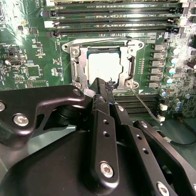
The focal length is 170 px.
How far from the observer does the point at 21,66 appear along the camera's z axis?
21.2 cm

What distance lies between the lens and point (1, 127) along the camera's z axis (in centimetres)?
6.3

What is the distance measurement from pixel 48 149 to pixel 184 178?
6.6 cm

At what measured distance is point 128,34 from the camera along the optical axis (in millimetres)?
204

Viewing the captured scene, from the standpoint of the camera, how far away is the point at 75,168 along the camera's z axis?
6.6 centimetres

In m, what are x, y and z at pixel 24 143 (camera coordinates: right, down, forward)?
(-0.030, 0.019, 0.067)

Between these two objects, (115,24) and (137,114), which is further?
(137,114)

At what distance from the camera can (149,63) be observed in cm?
22.6

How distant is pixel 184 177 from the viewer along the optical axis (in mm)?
83

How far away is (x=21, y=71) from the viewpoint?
215mm

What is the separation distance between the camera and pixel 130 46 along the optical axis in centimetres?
20.8

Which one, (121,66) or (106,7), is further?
(121,66)

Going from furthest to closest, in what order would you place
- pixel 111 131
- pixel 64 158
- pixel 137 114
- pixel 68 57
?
pixel 137 114, pixel 68 57, pixel 111 131, pixel 64 158

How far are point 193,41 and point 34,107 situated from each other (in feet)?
0.721

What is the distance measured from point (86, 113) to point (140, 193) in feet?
0.199

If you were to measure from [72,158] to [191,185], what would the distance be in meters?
0.056

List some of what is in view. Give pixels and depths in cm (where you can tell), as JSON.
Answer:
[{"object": "cpu cover", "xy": [128, 65], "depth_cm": 21.9}, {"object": "thin wire lever", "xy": [144, 105]}]

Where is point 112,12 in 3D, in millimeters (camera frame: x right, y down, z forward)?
(16, -96, 189)
